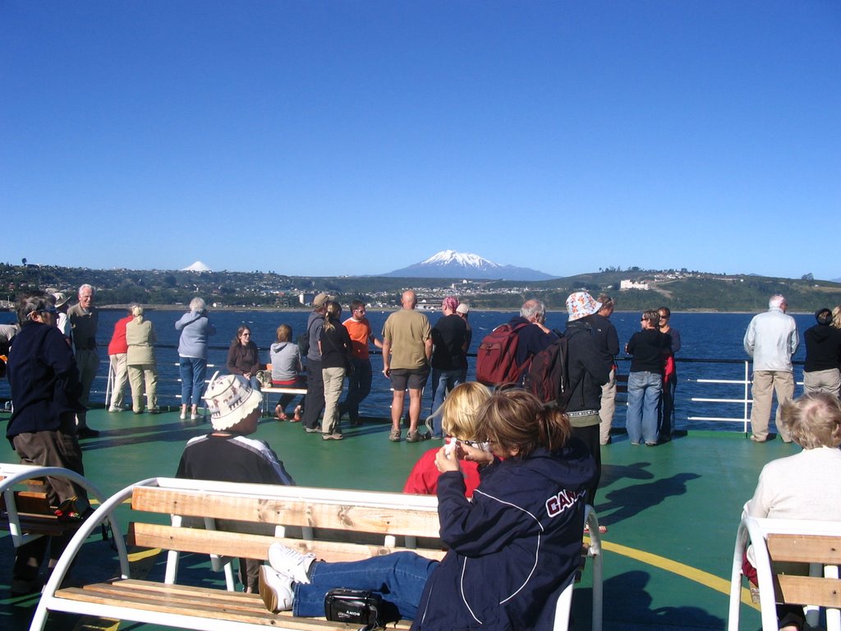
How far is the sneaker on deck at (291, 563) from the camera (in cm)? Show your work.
Endpoints: (267, 555), (309, 570)
Actual size ≈ 19.0 cm
Apparent size = sqrt((309 - 267)^2 + (570 - 555)^2) = 45 px
Focal length ≈ 760 px
Depth = focal length * actual size / apparent size = 760 * 19.0 / 45 = 320.9 cm
